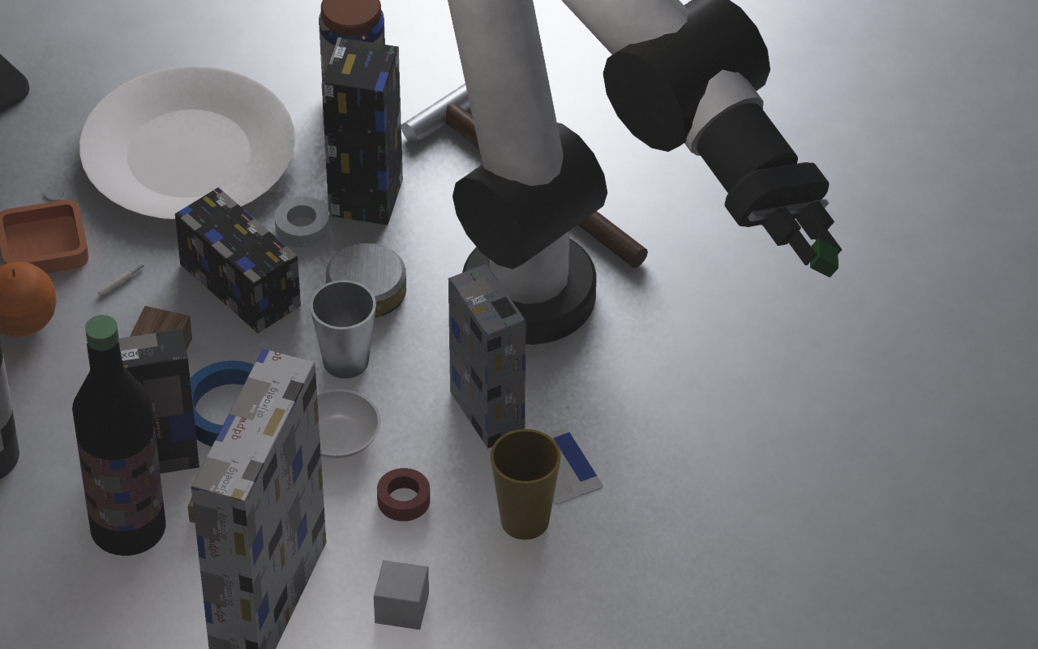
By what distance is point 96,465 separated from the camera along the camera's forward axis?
3226mm

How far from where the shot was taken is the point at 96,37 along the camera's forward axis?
3.822 m

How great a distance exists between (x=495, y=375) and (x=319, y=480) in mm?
217

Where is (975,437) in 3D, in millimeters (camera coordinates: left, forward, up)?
(-470, 3434, -116)

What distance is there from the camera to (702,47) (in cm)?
314.0

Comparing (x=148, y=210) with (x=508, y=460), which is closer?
(x=508, y=460)

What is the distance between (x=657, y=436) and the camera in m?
3.433

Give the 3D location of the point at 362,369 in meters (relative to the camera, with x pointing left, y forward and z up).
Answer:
(0.163, 3.484, -0.047)

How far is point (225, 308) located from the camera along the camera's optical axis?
3547 millimetres

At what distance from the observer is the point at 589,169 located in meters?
3.419

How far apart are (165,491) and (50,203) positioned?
41.0 centimetres

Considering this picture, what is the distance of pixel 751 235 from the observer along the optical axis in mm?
3621

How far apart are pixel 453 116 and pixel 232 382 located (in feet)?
1.428

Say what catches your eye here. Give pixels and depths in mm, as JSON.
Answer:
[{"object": "cup", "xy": [525, 481], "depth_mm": 3261}, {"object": "bottle", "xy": [117, 449], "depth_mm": 3204}]

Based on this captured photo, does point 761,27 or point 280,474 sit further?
point 761,27

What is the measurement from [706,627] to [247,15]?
100.2 centimetres

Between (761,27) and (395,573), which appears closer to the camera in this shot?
(395,573)

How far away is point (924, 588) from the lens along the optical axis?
3305mm
